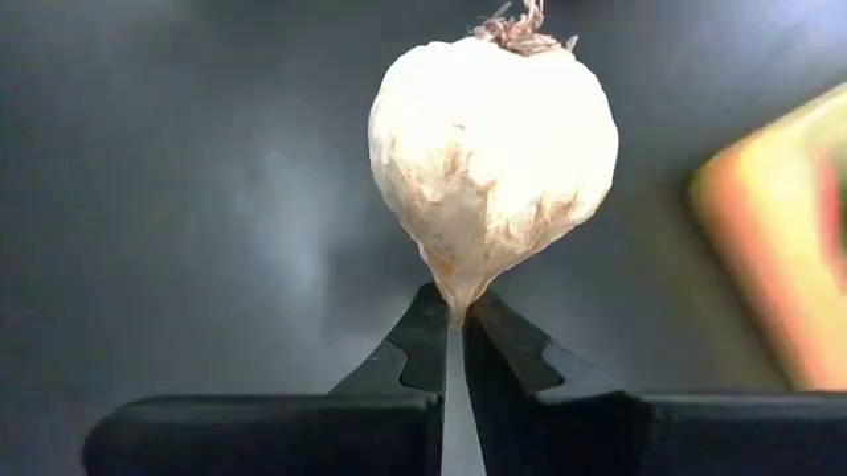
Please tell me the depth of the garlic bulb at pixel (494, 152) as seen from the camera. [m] 0.084m
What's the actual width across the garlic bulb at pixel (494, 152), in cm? 5.2cm
